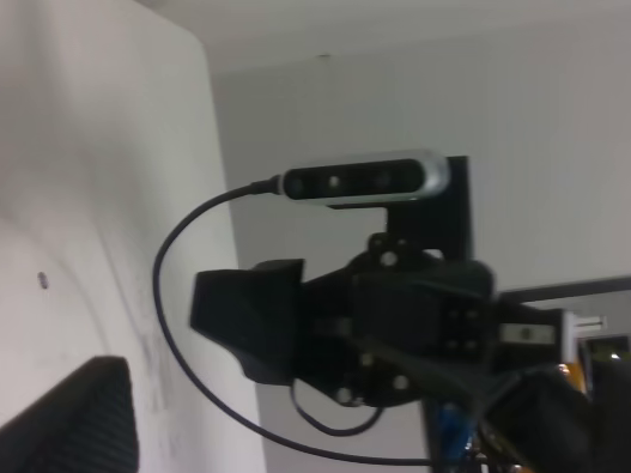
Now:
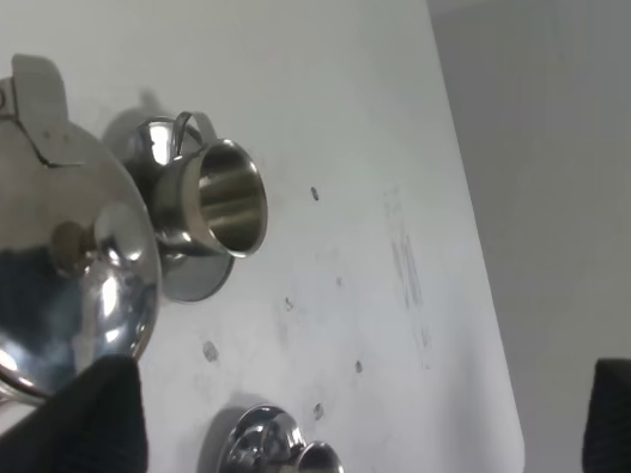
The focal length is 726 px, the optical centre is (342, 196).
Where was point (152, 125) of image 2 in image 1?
out of view
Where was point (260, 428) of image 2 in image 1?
out of view
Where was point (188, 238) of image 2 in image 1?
out of view
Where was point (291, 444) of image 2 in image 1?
out of view
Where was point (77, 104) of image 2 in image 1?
out of view
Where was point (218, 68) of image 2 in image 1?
out of view
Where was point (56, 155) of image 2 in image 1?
out of view
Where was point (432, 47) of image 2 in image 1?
[209, 111]
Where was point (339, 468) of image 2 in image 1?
out of view
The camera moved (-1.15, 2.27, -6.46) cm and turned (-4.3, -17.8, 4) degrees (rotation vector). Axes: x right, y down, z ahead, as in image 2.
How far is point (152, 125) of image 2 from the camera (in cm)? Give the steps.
Match in image 1: out of view, so can't triangulate
Depth by eye ≈ 35.1 cm
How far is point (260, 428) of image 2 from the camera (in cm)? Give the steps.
Match in image 1: out of view, so can't triangulate
Depth by eye ≈ 37.9 cm
